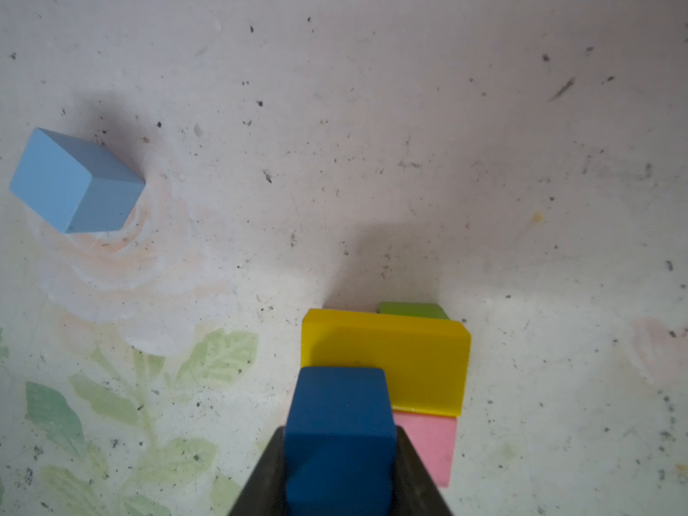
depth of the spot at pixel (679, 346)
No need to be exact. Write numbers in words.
one hundred thirty-nine millimetres
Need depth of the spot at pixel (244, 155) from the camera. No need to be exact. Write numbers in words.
one hundred forty-four millimetres
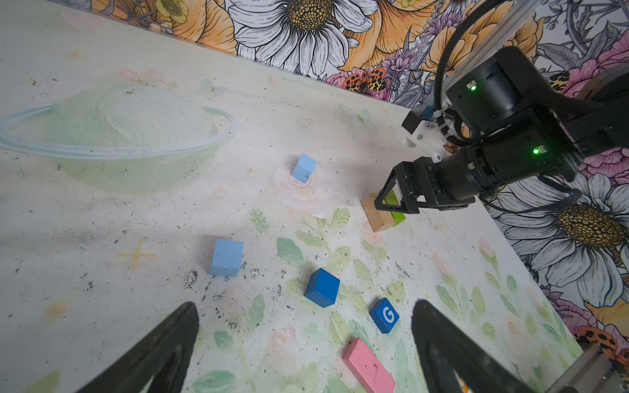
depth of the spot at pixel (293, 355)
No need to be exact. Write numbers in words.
two hundred forty-five millimetres
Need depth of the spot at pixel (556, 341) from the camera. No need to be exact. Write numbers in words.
four hundred forty millimetres
